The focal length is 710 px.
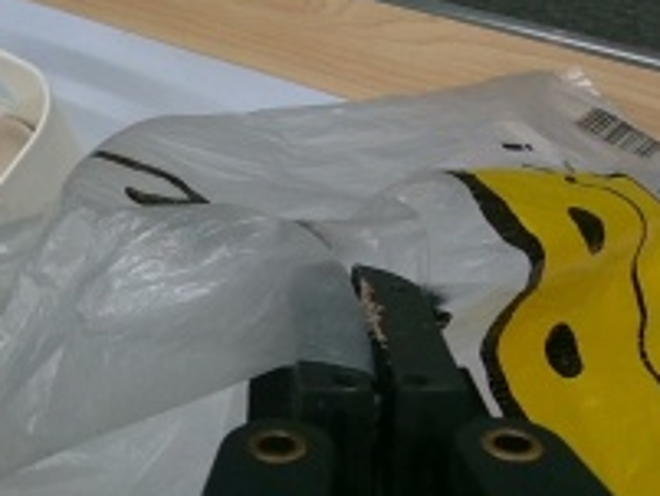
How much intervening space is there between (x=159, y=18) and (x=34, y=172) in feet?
0.75

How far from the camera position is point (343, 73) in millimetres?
424

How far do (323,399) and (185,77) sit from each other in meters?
0.37

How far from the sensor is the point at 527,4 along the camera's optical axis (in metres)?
1.26

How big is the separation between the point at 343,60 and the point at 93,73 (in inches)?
6.00

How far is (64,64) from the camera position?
43.7 centimetres

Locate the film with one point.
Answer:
[129, 293]

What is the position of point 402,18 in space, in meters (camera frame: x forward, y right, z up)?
(0.445, 0.044, 0.141)

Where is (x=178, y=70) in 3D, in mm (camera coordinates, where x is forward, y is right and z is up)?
(422, -91, 106)

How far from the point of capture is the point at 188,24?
1.525 feet

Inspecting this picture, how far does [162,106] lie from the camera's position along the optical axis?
40.8 cm

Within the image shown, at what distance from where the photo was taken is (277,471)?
0.07 meters

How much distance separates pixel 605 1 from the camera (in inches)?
48.82

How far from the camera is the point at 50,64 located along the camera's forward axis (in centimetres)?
43.8

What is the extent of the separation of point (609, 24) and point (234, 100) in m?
1.00
